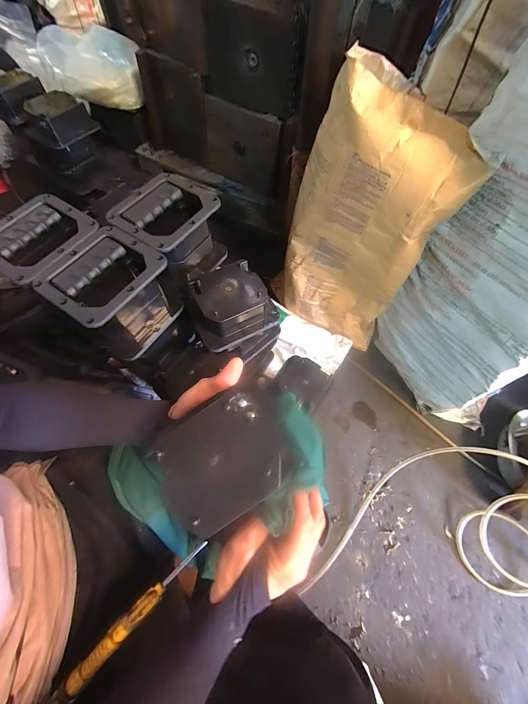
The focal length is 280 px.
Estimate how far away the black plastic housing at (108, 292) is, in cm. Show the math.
Edges: (70, 249), (166, 329)
Physical size ≈ 20.8 cm
Apparent size = √((166 − 70)² + (329 − 249)²) = 125 px
Distance = focal length × physical size / apparent size = 280 × 20.8 / 125 = 46.6 cm
